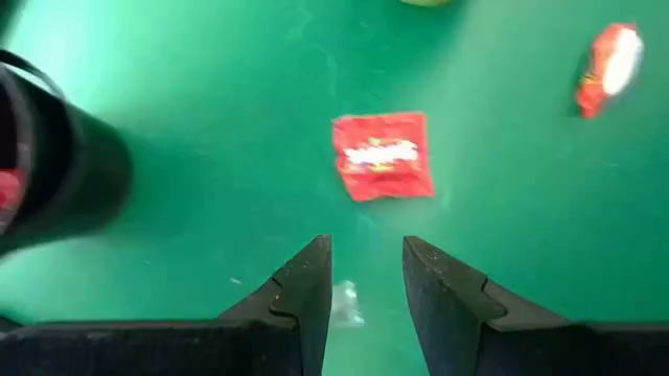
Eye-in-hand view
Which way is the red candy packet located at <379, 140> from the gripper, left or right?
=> right
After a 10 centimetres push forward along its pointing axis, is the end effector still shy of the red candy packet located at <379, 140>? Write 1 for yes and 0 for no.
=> 1
